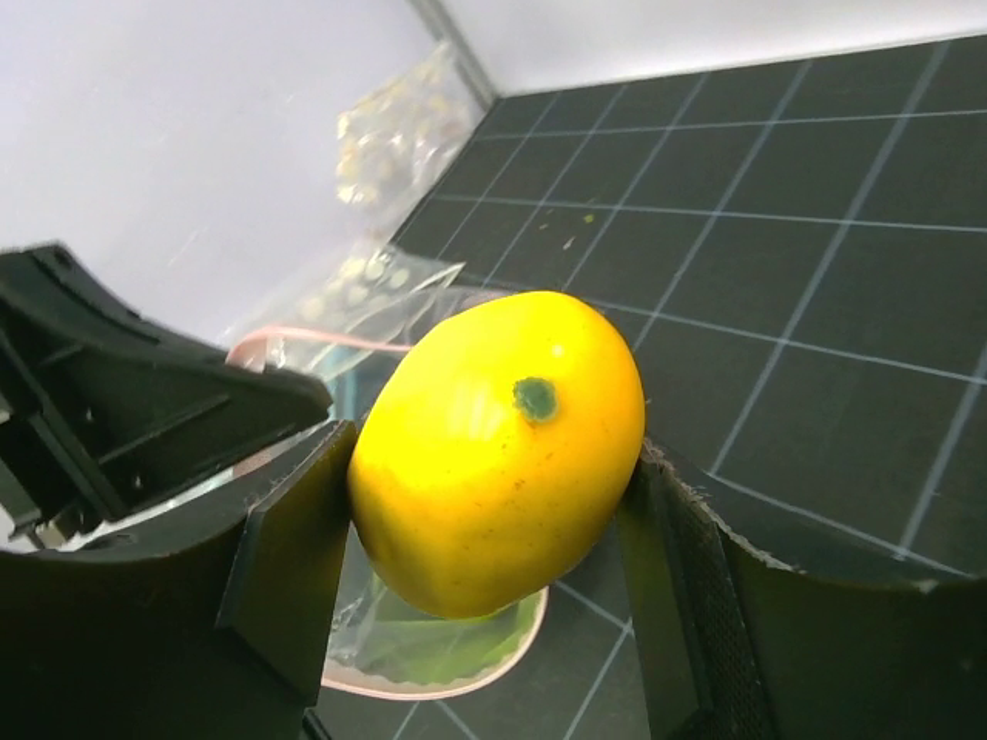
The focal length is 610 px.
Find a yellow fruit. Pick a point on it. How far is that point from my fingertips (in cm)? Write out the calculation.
Where the fingertips would meet: at (484, 442), depth ≈ 14.9 cm
Yellow fruit: at (498, 446), depth ≈ 9.6 cm
Ahead = object depth − fingertip depth = 9.6 − 14.9 = -5.3 cm
Right of the fingertips ≈ 0.3 cm
Down from the fingertips ≈ -0.6 cm
Distance = √(ahead² + right² + down²) = √((-5.3)² + 0.3² + (-0.6)²) = 5.3 cm
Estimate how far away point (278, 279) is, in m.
0.778
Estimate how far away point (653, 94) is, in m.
0.651
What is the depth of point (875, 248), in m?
0.407
